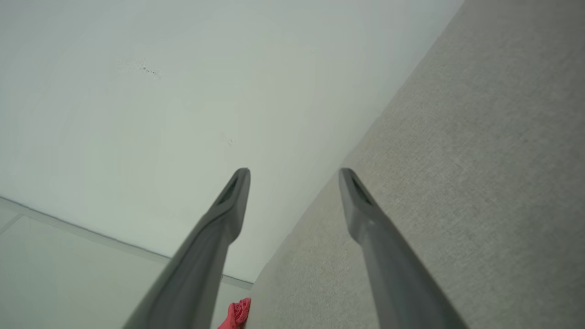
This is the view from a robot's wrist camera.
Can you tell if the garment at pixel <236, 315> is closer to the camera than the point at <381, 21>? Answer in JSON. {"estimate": false}
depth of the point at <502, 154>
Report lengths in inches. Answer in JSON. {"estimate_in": 6.8}
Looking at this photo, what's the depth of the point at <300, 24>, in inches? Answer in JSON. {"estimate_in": 19.3}
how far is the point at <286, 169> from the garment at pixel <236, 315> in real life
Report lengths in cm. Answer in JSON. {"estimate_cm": 42.8}
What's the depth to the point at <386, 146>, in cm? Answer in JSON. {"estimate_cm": 32.9}
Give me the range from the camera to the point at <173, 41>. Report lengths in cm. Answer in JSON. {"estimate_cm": 52.7}
